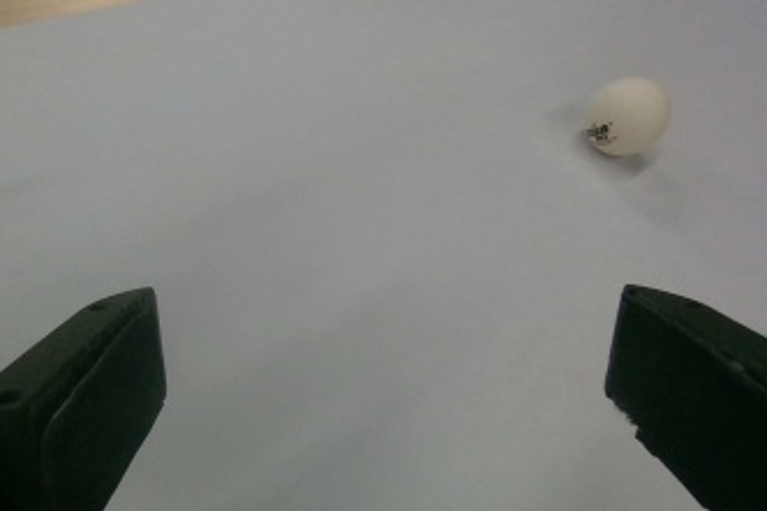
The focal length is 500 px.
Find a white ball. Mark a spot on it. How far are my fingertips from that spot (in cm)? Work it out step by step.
Where the fingertips would meet: at (380, 306), depth ≈ 11.2 cm
White ball: at (629, 105), depth ≈ 24.9 cm
Ahead = object depth − fingertip depth = 24.9 − 11.2 = 13.7 cm
Right of the fingertips ≈ 13.8 cm
Down from the fingertips ≈ -9.2 cm
Distance = √(ahead² + right² + down²) = √(13.7² + 13.8² + (-9.2)²) = 21.5 cm
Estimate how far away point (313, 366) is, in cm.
18.6
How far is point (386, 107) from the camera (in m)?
0.28
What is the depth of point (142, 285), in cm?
19.8
